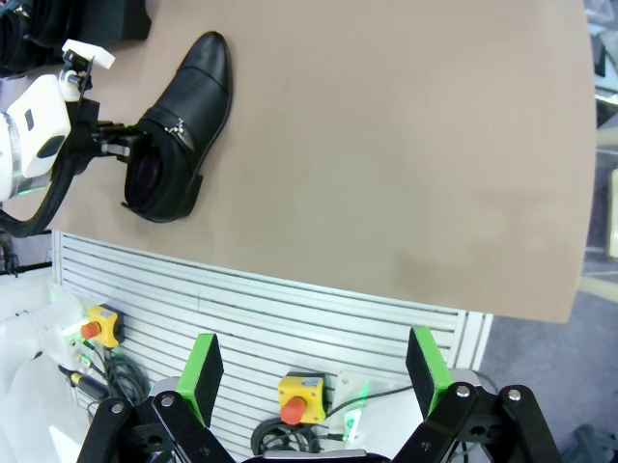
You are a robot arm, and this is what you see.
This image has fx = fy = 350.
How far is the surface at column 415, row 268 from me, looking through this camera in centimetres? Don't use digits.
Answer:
forty-one centimetres
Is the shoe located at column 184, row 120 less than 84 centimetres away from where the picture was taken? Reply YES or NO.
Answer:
YES
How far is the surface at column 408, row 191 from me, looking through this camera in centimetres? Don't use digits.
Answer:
forty centimetres
